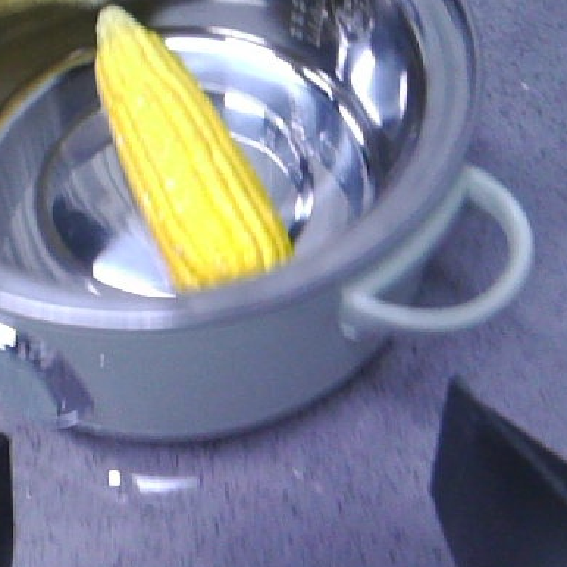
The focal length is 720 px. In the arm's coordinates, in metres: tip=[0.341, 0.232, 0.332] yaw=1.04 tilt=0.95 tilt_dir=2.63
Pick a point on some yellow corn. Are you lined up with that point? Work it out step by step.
Yellow corn: pixel (216, 226)
Going straight down, the gripper lands: below the image
Gap right in the image ≈ -0.003 m
Gap up in the image ≈ 0.126 m
Image right, in the arm's axes = (cos(yaw), sin(yaw)) = (cos(1.04), sin(1.04)) = (0.506, 0.862)
Image up, in the arm's axes = (-sin(yaw), cos(yaw)) = (-0.862, 0.506)
Move = gap right × image right + gap up × image up = -0.003 × (0.506, 0.862) + 0.126 × (-0.862, 0.506) = (-0.110, 0.061) m
New position = tip + move = (0.341, 0.232) + (-0.110, 0.061) = (0.231, 0.293) m
Distance to move = √((-0.110)² + 0.061²) = 0.126 m
Lined up (within 0.02 m)? 0.126 ≥ 0.02, so no
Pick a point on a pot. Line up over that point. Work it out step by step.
Pot: pixel (328, 40)
Going straight down, the gripper lands: below the image
Gap right in the image ≈ 0.052 m
Gap up in the image ≈ 0.237 m
Image right, in the arm's axes = (cos(yaw), sin(yaw)) = (cos(1.04), sin(1.04)) = (0.506, 0.862)
Image up, in the arm's axes = (-sin(yaw), cos(yaw)) = (-0.862, 0.506)
Move = gap right × image right + gap up × image up = 0.052 × (0.506, 0.862) + 0.237 × (-0.862, 0.506) = (-0.178, 0.165) m
New position = tip + move = (0.341, 0.232) + (-0.178, 0.165) = (0.163, 0.397) m
Distance to move = √((-0.178)² + 0.165²) = 0.243 m
Lined up to begin with (within 0.02 m)? 0.243 ≥ 0.02, so no
